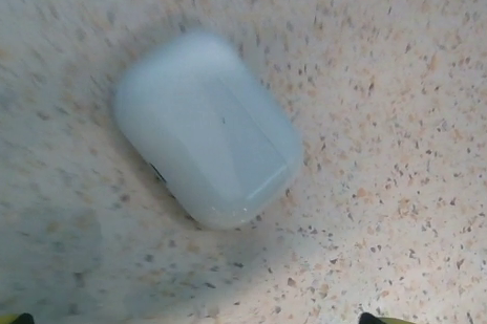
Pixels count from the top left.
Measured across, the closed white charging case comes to 2.3 in.
